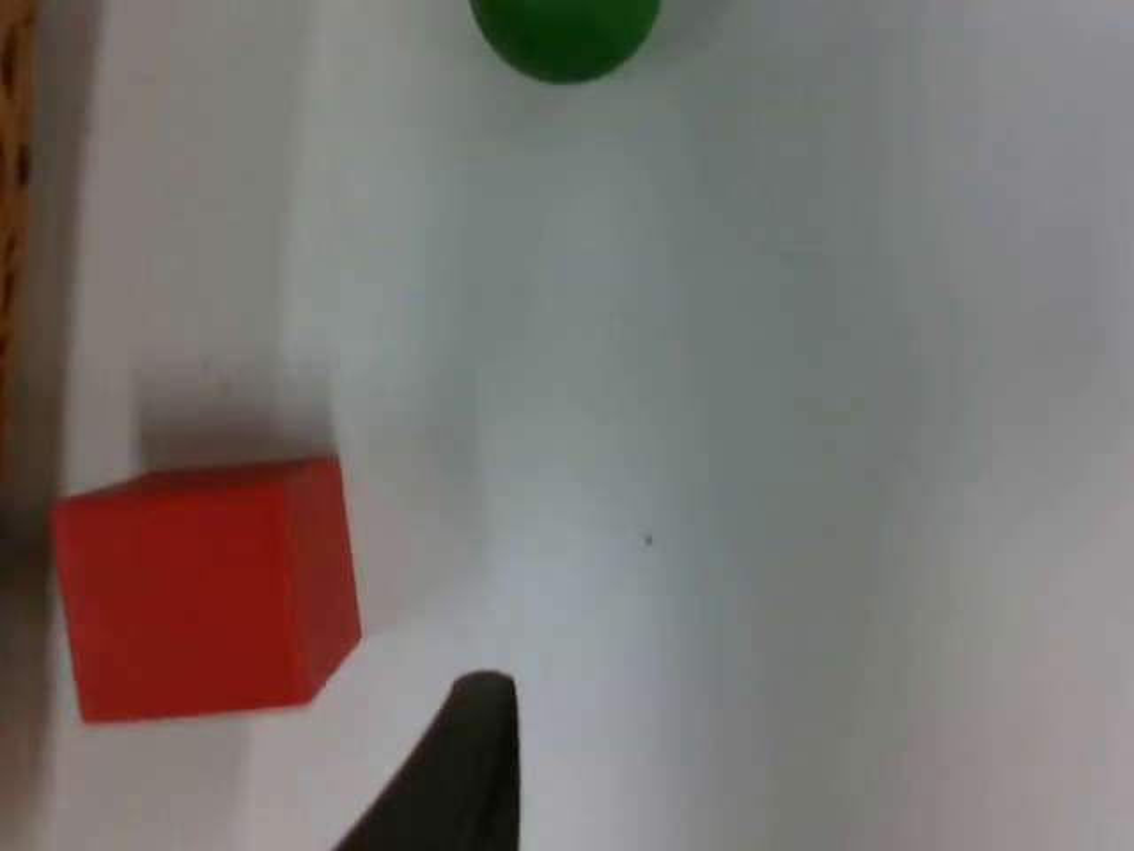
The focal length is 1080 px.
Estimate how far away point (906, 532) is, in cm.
27.1
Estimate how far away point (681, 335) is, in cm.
27.1
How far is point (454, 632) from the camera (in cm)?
27.7
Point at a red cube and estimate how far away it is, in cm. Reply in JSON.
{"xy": [197, 585], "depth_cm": 22.9}
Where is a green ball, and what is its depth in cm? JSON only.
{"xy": [562, 36], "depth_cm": 24.2}
